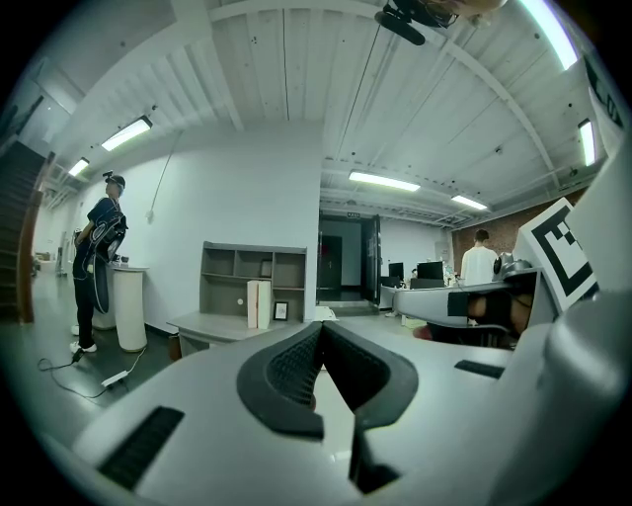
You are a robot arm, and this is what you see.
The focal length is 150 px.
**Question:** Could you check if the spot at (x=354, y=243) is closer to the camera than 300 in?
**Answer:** Yes

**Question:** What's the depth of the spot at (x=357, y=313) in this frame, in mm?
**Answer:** 3617

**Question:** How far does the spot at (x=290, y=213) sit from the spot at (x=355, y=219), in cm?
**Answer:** 310

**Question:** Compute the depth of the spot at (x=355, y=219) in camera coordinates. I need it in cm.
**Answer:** 404

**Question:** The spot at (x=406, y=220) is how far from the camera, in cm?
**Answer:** 409

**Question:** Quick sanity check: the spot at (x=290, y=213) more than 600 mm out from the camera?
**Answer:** Yes

